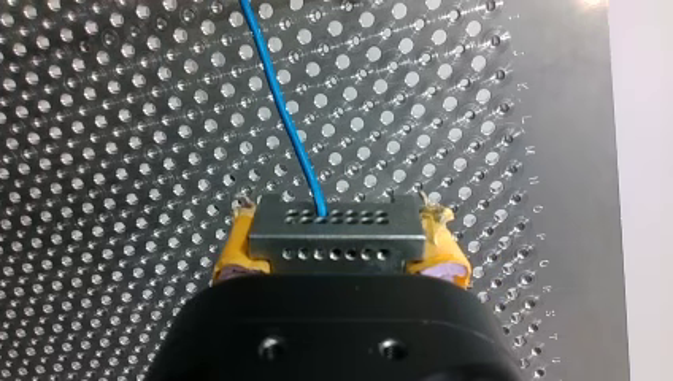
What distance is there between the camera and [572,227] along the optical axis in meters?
0.31

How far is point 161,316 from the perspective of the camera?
15.64 inches

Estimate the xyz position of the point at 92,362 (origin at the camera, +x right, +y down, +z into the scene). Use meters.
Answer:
(-0.217, 0.150, 0.429)

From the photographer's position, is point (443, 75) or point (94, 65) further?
point (94, 65)

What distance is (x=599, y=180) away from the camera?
0.987 ft

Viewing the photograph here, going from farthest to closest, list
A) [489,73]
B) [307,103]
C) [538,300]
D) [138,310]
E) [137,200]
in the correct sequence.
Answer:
[138,310], [137,200], [538,300], [307,103], [489,73]

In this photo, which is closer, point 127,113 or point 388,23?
point 388,23

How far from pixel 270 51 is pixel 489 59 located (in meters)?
0.14

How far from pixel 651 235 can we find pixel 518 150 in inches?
4.49

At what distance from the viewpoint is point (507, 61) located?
0.937 feet

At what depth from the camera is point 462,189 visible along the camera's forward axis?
1.043 feet

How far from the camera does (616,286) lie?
12.73 inches

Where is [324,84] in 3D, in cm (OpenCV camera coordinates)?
(-0.7, -7.2, 30.9)

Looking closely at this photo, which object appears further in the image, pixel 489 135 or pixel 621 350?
pixel 621 350

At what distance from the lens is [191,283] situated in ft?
1.25

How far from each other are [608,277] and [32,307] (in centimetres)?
46.2

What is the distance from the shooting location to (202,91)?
0.32 metres

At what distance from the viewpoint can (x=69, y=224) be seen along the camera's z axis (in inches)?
14.96

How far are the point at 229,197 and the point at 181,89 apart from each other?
8.2cm

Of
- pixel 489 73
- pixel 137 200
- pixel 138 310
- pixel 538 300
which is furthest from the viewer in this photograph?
pixel 138 310

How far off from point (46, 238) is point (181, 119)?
165 mm

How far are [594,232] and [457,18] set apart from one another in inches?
6.48

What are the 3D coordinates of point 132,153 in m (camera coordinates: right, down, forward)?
(-0.148, -0.031, 0.348)
